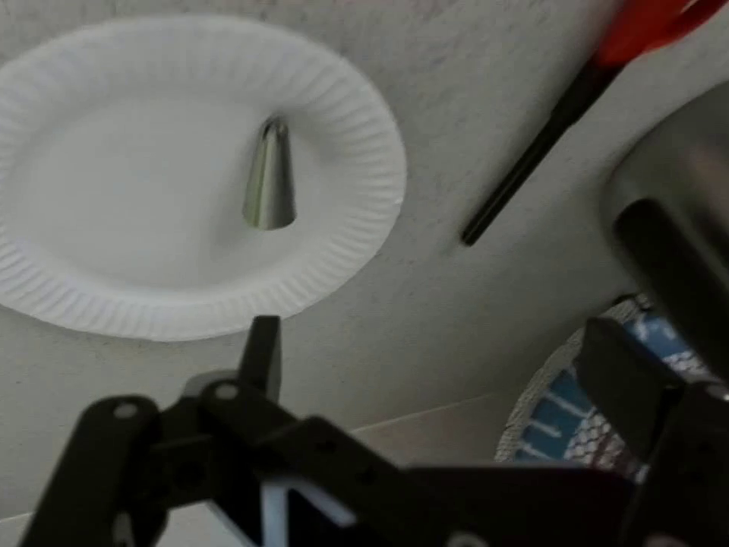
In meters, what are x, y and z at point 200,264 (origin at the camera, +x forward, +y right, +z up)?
(0.314, -0.094, 0.005)

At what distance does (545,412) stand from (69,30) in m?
0.462

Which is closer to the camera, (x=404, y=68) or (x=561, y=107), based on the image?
(x=404, y=68)

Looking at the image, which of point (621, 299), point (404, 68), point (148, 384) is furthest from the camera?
point (621, 299)

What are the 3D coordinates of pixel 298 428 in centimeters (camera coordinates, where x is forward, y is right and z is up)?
(9.5, -1.1, -2.7)

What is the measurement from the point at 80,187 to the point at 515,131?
220mm

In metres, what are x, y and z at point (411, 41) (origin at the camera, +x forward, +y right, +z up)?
(0.241, 0.020, 0.099)

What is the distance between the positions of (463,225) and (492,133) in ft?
0.240

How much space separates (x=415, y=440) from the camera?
0.619 m

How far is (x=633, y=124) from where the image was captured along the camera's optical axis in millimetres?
326

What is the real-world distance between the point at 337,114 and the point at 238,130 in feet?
0.147

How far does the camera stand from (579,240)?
1.355 ft

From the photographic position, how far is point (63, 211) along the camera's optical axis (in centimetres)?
25.5

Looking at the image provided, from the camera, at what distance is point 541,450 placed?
506mm

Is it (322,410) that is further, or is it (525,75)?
(322,410)

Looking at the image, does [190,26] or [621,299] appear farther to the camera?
[621,299]

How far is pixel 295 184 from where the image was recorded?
0.284 meters

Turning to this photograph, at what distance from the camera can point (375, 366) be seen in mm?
495

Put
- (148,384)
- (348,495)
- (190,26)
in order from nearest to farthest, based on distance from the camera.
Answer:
(348,495) → (190,26) → (148,384)

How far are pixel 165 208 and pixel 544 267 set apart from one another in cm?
28.3

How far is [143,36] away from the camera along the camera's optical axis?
0.660ft

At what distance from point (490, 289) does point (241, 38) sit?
0.288 m

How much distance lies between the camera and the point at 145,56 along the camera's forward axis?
0.675 feet
